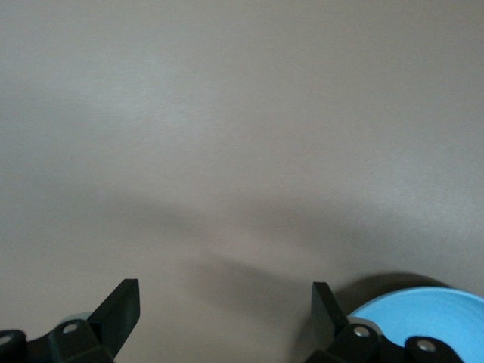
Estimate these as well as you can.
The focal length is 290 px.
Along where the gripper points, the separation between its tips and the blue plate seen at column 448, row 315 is 8.7 centimeters.
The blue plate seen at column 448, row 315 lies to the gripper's right.
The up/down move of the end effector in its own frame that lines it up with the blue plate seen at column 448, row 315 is 6.1 centimeters down.
